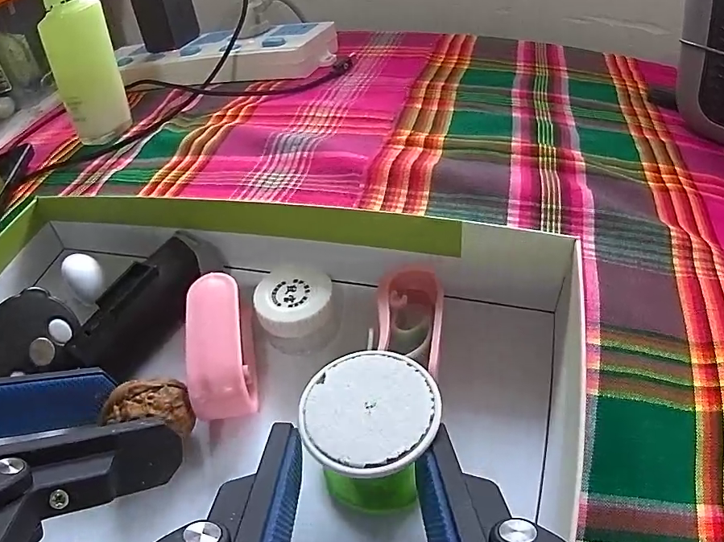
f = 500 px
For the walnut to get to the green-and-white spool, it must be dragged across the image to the right.
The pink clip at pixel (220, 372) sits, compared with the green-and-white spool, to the left in the photo.
